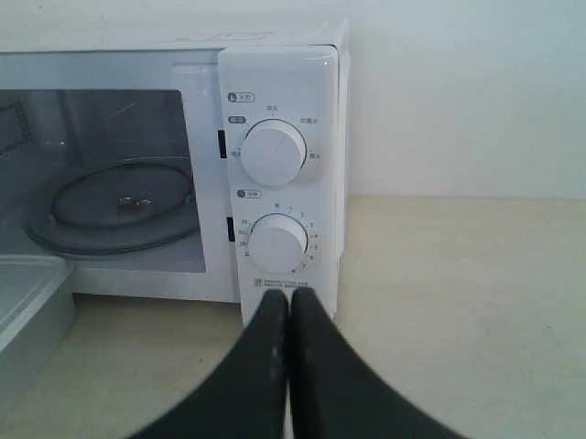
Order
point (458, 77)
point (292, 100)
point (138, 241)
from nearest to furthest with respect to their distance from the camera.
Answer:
point (292, 100) → point (138, 241) → point (458, 77)

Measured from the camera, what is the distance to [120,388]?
372 mm

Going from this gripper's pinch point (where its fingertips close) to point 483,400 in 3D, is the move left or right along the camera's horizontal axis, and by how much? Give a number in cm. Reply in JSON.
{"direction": "right", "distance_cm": 14.3}

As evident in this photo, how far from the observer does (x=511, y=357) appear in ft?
1.226

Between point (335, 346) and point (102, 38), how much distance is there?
0.406 m

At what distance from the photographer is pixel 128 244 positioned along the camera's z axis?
480 mm

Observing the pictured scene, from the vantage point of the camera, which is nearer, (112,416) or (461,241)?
(112,416)

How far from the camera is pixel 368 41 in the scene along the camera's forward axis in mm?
580

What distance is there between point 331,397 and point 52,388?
38.9cm

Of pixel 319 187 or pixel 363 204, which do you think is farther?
pixel 363 204

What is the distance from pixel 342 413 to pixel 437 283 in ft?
1.420

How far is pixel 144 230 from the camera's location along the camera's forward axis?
0.503 metres

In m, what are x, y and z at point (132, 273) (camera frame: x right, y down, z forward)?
(-0.157, 0.073, 0.448)

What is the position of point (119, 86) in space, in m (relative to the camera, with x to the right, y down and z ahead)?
(-0.127, -0.084, 0.335)

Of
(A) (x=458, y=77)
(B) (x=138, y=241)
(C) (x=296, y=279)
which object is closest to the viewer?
(C) (x=296, y=279)

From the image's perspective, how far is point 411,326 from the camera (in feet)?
1.349

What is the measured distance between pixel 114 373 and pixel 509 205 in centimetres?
53.0

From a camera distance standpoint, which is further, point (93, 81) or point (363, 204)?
point (363, 204)

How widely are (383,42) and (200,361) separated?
43.4 centimetres

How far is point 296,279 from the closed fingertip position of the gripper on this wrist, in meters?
0.244

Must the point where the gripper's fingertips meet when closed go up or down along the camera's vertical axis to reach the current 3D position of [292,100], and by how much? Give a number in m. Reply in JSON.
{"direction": "up", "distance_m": 0.099}

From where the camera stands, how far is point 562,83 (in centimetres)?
56.4

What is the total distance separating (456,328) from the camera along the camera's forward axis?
40.6 centimetres

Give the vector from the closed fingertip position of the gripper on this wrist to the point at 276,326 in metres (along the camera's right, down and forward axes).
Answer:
(-0.003, -0.006, -0.026)

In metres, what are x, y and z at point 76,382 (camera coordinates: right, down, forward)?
(-0.179, 0.152, 0.380)

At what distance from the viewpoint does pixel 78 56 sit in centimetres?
33.7

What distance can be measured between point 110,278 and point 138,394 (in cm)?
13.4
